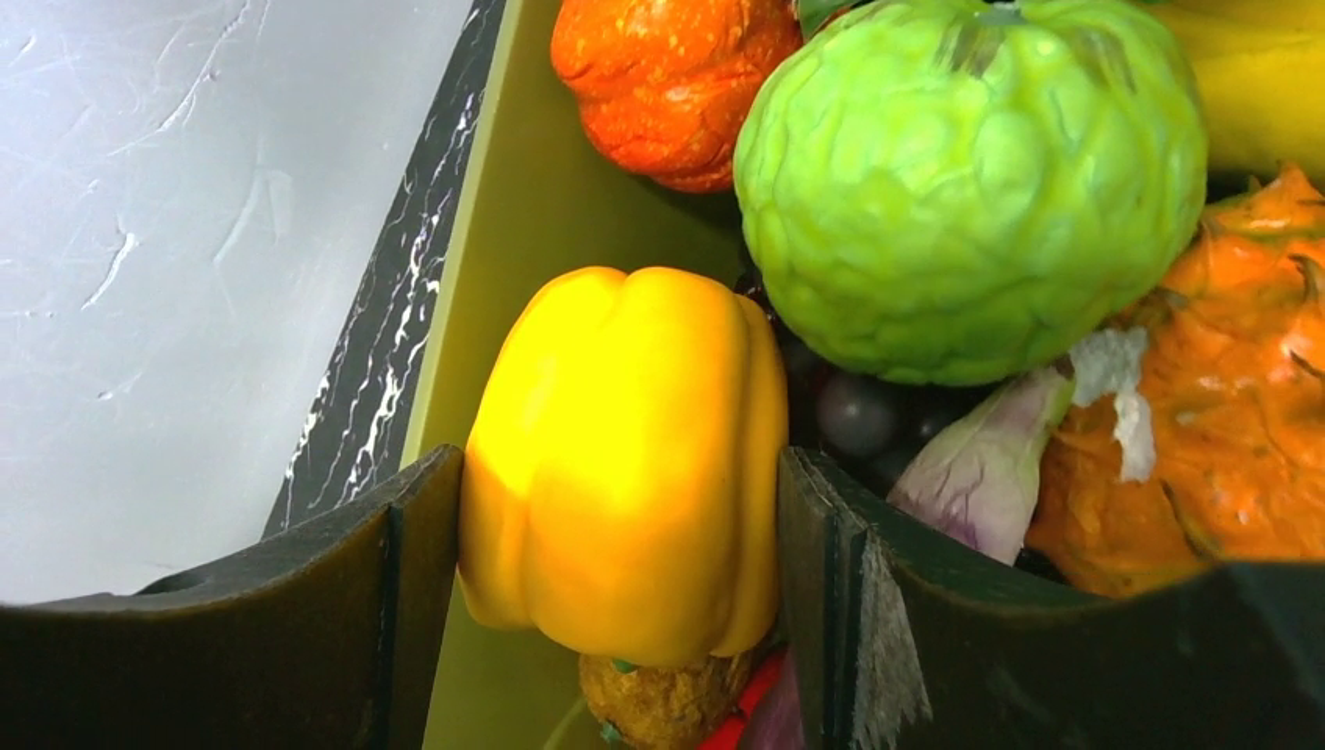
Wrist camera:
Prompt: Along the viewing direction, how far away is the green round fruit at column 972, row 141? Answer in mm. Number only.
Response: 92

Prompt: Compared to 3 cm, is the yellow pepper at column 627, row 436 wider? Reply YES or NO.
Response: YES.

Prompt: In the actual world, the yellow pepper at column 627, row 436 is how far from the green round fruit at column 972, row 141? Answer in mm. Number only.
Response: 71

